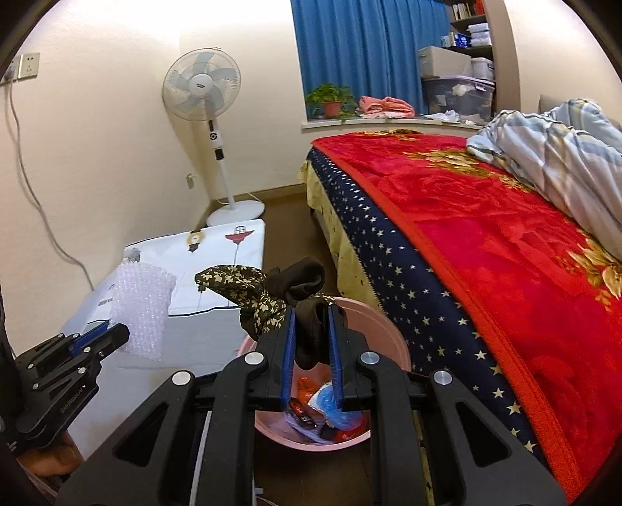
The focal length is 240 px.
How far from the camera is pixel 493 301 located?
0.18 metres

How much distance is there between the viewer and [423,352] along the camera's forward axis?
242 millimetres

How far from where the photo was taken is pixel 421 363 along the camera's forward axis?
0.24m

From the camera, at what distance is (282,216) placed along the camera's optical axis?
149.0cm

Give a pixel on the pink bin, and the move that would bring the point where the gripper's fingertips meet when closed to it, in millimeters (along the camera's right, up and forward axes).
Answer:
(383, 331), offset (113, -81, 219)

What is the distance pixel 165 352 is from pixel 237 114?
1486 millimetres

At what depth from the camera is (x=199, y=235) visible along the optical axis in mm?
619

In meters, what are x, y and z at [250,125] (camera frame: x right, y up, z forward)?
(-0.395, 0.860, 1.381)

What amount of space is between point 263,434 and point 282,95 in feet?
5.46

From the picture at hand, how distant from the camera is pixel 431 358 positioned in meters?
0.22

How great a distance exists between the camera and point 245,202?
1.58 meters

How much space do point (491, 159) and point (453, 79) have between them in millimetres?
1618

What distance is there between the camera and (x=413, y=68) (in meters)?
1.66

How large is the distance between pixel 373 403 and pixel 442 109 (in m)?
2.53

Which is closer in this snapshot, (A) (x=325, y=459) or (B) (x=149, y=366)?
(B) (x=149, y=366)

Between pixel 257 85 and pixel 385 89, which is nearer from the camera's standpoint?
pixel 257 85

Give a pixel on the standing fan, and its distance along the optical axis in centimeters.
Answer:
[202, 88], 91.3 centimeters

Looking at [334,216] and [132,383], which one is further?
[334,216]

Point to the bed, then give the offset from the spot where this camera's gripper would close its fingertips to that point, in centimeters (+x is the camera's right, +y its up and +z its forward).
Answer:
[408,273], offset (11.9, 1.6, 14.5)

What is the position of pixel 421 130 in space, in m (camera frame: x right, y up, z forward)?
(0.847, 0.963, 1.507)
